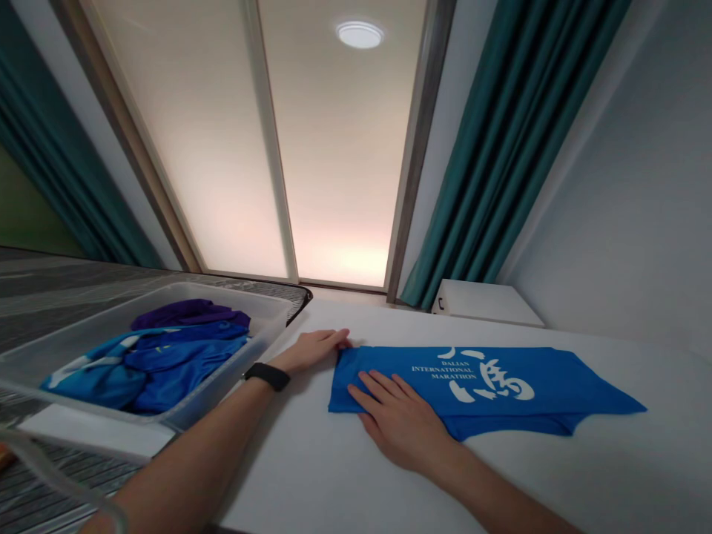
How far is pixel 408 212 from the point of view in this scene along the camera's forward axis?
132.6 cm

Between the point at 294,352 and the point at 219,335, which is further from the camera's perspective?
the point at 219,335

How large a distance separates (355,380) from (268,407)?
13.0 cm

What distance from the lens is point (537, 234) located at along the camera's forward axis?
1.219 m

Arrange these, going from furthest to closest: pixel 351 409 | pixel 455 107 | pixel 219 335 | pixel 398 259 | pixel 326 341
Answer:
1. pixel 398 259
2. pixel 455 107
3. pixel 219 335
4. pixel 326 341
5. pixel 351 409

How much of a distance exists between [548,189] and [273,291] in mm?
1489

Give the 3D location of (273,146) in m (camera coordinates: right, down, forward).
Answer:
(-0.450, -0.895, 1.379)

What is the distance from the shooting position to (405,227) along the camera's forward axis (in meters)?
1.382

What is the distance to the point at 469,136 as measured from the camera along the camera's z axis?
0.946 metres

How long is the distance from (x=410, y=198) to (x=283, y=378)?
1256 millimetres

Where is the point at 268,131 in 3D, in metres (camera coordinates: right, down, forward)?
(-0.458, -0.977, 1.338)

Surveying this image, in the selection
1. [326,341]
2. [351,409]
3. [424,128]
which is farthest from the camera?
[424,128]

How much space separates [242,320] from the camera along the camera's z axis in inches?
22.54

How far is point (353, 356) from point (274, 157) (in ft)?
4.991

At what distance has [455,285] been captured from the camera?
1266mm

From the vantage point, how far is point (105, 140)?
1.530m

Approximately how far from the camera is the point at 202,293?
59.4 cm

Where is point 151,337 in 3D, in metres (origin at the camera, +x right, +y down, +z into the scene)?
(-0.365, 0.170, 0.461)

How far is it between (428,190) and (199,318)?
1.165m

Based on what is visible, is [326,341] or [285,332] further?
[285,332]

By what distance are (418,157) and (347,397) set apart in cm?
132.6

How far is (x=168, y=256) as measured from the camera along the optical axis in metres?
2.206

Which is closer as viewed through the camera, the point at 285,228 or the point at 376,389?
the point at 376,389
